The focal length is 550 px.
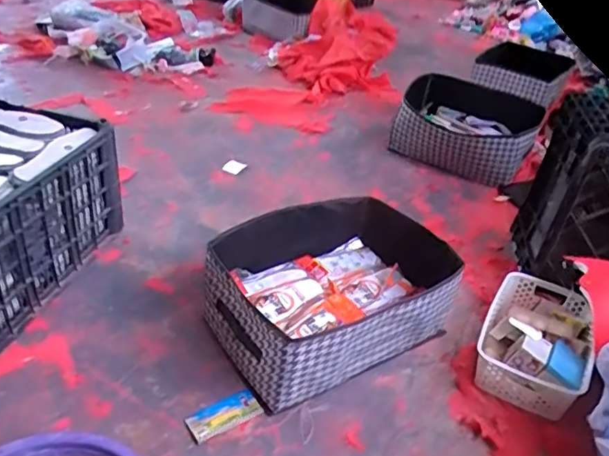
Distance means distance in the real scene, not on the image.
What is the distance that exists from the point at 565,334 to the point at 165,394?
0.760 m

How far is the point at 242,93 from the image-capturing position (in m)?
1.875

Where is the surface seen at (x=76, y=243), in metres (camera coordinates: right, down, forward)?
(-0.482, 0.033, 1.176)

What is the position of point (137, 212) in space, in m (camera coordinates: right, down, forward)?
(-0.419, -0.040, 1.391)

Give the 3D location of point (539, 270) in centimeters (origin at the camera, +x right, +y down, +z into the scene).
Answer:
(51.7, 9.3, 121.2)

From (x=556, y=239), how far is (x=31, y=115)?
1.160 m

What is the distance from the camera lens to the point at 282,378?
887mm

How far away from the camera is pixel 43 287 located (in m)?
1.122

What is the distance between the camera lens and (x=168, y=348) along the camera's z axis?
3.508 ft

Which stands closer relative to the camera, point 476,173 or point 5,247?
point 5,247

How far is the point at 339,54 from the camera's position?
2255 millimetres

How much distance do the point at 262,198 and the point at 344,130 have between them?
457 mm

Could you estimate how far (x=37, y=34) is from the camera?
7.148 ft

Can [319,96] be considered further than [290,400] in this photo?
Yes

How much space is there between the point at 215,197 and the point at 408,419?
2.654 ft

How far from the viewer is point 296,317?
3.445 feet

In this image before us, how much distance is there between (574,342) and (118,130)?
1.269 meters

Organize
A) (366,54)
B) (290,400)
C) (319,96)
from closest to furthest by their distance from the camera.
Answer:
(290,400) < (319,96) < (366,54)

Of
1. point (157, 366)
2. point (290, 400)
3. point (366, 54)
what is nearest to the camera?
point (290, 400)

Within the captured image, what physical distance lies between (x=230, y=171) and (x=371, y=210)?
1.783 feet

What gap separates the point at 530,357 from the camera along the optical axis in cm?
100.6

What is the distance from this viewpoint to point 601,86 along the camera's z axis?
239.2 centimetres
